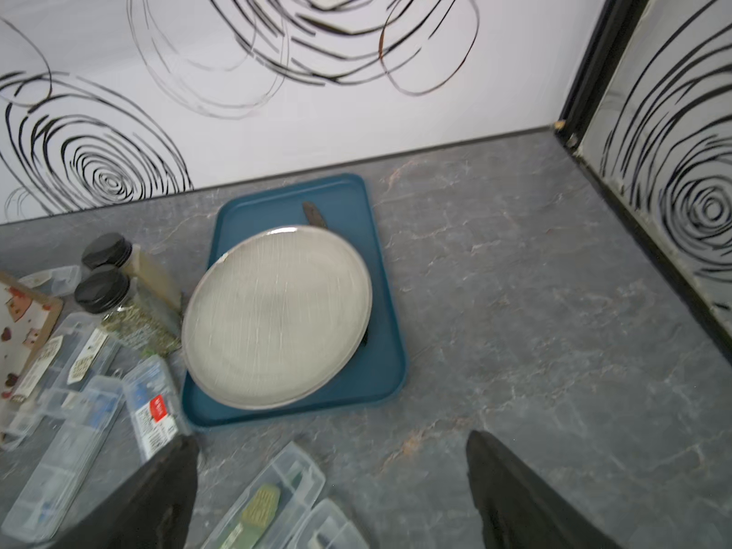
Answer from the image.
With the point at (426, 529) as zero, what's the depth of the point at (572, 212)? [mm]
153

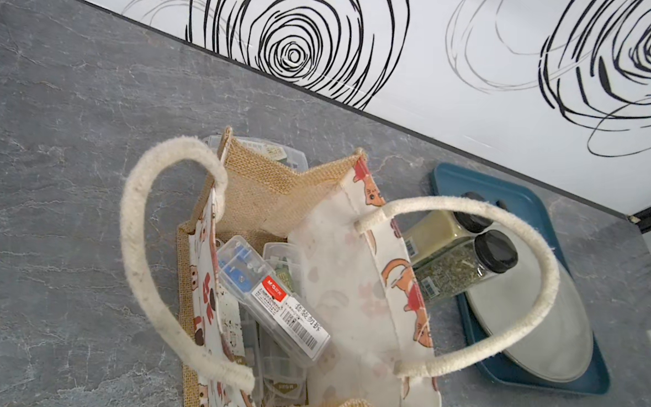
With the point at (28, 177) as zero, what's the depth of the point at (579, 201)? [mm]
518

